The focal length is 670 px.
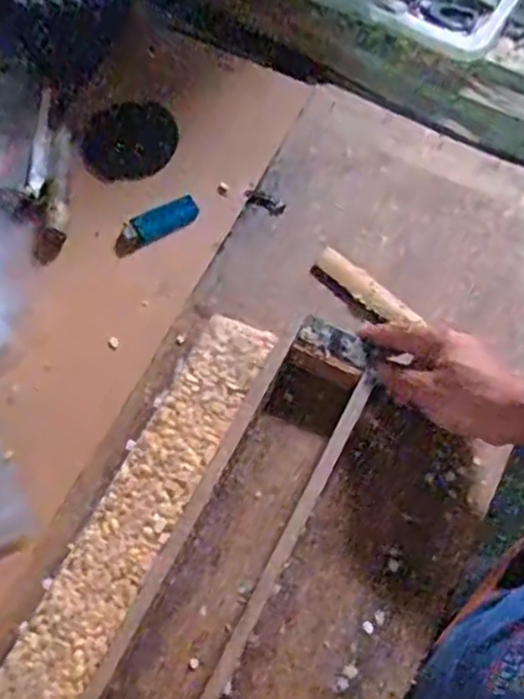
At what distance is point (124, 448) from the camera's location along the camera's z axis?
0.570 meters

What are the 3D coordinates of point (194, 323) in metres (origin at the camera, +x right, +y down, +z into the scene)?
(-0.063, -0.021, 0.633)

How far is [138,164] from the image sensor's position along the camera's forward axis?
2.402 ft

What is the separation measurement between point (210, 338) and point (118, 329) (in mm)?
116

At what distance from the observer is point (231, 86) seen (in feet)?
2.536

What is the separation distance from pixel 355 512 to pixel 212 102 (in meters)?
0.462

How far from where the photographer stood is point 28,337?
0.640m

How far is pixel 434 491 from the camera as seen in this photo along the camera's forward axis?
570mm

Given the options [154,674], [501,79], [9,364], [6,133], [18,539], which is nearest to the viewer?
[154,674]

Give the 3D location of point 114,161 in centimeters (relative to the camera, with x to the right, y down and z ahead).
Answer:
(-15.3, -18.6, 73.1)

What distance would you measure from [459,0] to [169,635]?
74.3 centimetres

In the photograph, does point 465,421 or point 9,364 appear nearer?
point 465,421

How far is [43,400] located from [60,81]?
334mm

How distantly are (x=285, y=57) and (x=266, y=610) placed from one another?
0.647m

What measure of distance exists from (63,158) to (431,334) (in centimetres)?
41.6

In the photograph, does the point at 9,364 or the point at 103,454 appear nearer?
the point at 103,454

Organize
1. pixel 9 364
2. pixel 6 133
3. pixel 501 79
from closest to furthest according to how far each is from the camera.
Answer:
pixel 9 364
pixel 6 133
pixel 501 79

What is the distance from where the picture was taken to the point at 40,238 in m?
0.685

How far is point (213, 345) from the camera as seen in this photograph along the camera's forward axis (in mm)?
581

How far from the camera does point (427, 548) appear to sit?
54.6 cm

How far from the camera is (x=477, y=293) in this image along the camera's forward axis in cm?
66.6

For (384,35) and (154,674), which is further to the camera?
(384,35)

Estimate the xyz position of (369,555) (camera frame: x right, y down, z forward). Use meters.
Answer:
(0.090, 0.172, 0.540)
